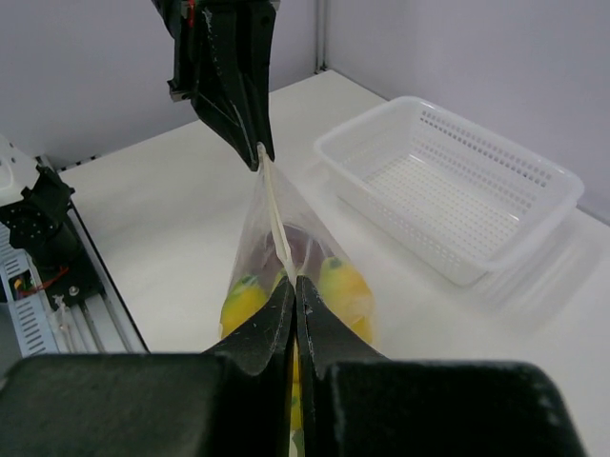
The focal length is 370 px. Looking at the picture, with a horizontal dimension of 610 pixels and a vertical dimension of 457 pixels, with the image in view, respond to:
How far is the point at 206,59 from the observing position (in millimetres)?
291

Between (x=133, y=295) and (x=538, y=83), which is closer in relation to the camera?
(x=133, y=295)

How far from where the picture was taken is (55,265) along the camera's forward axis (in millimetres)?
550

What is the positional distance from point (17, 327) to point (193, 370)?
61.9cm

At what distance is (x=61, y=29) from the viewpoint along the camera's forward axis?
0.655 metres

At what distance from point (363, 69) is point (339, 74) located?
0.075 m

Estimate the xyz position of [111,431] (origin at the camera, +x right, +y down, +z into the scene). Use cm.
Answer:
(-1.6, 1.6, 3.0)

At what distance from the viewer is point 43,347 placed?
19.11 inches

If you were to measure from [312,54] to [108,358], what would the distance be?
1.114 meters

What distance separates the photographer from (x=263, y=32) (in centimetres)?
28.4

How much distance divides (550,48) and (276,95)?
1.856 ft

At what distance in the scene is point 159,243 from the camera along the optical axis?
605mm

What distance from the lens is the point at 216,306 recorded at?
527 millimetres

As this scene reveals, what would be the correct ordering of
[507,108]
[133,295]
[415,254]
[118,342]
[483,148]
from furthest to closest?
[507,108] → [483,148] → [415,254] → [133,295] → [118,342]

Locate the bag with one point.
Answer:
(286, 257)

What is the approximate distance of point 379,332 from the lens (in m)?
0.499

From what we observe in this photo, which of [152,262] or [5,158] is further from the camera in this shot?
[152,262]

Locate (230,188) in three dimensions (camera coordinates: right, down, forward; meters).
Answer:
(-0.138, -0.081, 0.691)
